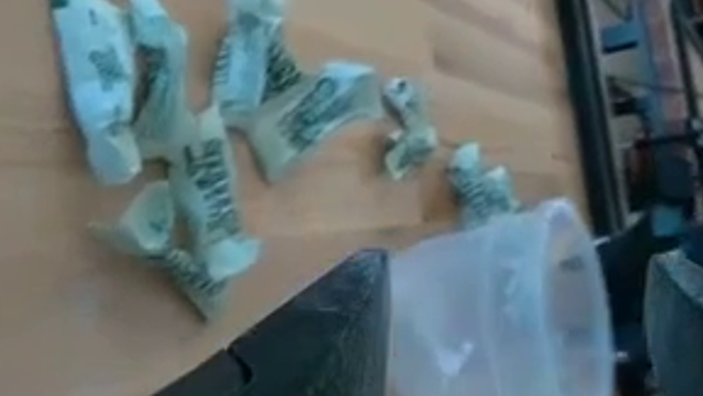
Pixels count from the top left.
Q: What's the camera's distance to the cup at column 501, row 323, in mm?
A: 320 mm
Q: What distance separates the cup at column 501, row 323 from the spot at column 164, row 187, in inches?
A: 5.9 in
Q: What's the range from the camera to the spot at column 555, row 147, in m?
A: 0.679 m
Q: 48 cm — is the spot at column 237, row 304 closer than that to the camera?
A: yes
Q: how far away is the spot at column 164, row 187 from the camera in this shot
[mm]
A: 242 mm
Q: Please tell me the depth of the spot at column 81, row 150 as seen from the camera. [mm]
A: 242 mm
